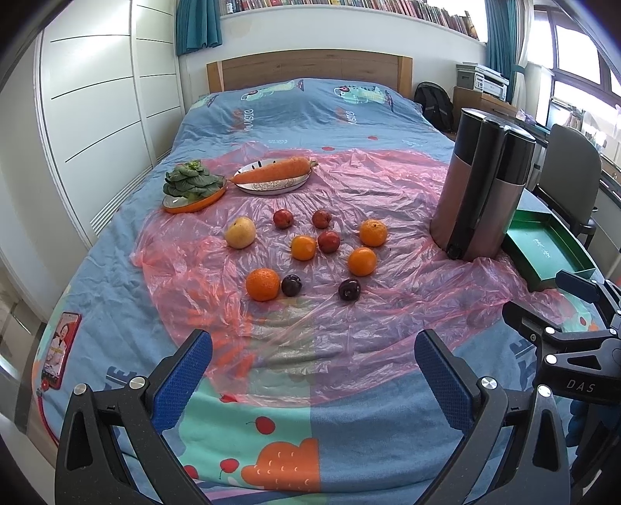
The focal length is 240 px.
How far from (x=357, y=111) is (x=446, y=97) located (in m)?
1.032

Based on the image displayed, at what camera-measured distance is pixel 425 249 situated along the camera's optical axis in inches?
13.94

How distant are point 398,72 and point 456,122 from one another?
66.6cm

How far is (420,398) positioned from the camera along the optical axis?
7.71 inches

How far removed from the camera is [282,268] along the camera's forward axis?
340 millimetres

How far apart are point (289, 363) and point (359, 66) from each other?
1.920 m

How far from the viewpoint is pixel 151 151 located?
108.5cm

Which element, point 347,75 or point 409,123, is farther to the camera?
point 347,75

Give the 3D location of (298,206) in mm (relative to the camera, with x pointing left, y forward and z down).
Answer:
(25, 451, -108)

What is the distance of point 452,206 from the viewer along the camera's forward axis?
0.328m

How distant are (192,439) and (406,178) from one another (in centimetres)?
62.3

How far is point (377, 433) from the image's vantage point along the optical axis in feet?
0.581

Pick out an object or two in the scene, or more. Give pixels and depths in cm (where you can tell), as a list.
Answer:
- bed (97, 280)
- crumpled pink plastic sheet (388, 187): 49.0 cm
- carrot (272, 173): 51.5 cm

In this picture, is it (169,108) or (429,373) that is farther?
(169,108)

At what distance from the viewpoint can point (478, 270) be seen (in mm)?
297

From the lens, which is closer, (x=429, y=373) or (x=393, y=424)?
(x=429, y=373)

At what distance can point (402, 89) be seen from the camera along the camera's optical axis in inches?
54.96

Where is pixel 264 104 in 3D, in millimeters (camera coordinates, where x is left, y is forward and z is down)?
(246, 1031, -822)
